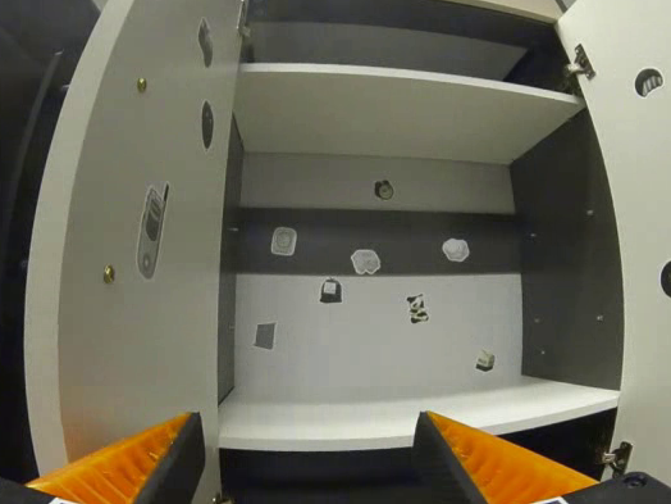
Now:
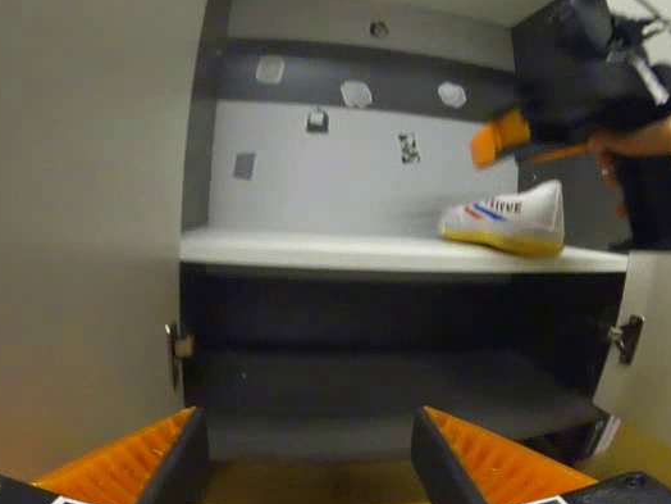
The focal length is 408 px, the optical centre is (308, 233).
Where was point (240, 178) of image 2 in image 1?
[262, 349]
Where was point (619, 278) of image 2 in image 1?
[611, 414]
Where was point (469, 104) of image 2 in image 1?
[472, 257]
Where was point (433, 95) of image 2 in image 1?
[438, 253]
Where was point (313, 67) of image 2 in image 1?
[323, 236]
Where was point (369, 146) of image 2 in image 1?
[380, 311]
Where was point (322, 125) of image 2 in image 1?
[335, 294]
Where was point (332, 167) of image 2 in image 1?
[347, 335]
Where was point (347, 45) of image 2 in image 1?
[354, 210]
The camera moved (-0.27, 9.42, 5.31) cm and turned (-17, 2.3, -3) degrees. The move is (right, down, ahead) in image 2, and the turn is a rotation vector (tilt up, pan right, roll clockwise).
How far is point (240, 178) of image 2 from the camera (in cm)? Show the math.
Match in image 1: (262, 349)
Lens distortion: too large to triangulate
Estimated depth ≈ 57.5 cm
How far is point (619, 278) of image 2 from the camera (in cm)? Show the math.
Match in image 1: (611, 414)
Lens distortion: too large to triangulate
Estimated depth ≈ 35.5 cm
